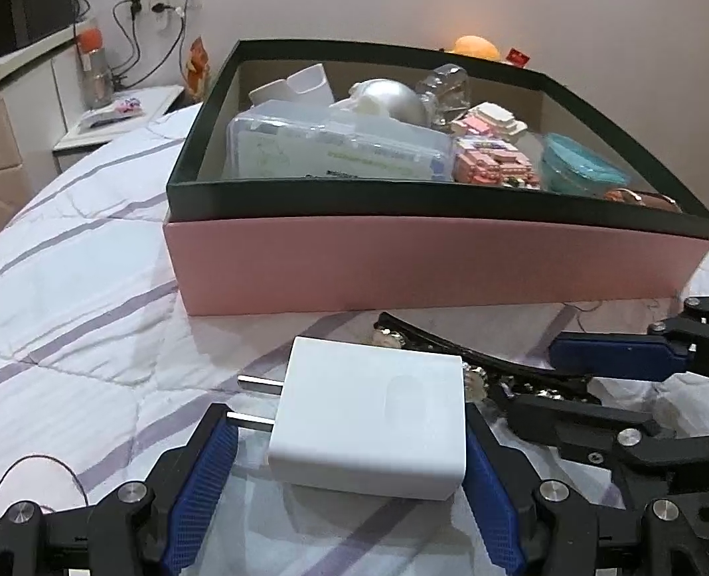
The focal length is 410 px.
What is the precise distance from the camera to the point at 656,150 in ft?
4.74

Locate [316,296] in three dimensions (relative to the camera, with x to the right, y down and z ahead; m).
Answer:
(-0.014, 0.003, 0.155)

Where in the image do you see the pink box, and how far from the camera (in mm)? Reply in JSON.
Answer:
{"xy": [415, 266], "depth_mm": 151}

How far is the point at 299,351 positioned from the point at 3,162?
1.05m

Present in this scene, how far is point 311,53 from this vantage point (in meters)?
0.29

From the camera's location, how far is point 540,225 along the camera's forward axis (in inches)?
5.66

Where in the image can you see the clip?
(449,349)

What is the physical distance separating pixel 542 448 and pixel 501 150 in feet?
0.56

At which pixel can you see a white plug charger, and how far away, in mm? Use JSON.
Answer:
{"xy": [372, 425], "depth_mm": 97}

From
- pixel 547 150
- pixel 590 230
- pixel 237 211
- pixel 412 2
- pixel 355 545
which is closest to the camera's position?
pixel 355 545

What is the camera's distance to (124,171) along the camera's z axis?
224 mm

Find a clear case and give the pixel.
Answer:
(336, 150)

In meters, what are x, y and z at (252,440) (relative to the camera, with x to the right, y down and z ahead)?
(-0.032, 0.048, 0.119)

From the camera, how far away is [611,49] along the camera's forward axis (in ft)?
3.69

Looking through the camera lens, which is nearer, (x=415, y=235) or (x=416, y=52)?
(x=415, y=235)

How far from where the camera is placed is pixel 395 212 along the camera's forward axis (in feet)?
0.44

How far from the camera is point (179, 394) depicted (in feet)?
0.42

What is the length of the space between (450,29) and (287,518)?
1.38 m

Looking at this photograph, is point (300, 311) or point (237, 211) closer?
point (237, 211)

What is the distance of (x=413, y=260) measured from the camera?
0.15 meters

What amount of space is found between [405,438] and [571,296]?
0.13 meters
